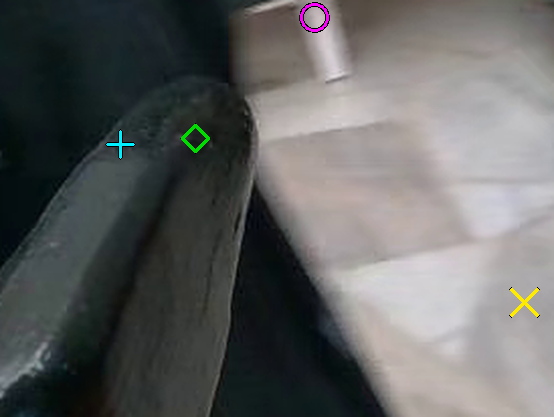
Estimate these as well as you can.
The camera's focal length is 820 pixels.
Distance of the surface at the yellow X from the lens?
87.6 centimeters.
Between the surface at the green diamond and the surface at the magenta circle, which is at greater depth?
The surface at the magenta circle.
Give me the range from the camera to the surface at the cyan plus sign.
8.2 centimeters.
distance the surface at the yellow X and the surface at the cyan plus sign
85.1 centimeters.
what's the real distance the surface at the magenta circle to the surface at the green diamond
108.7 centimeters.
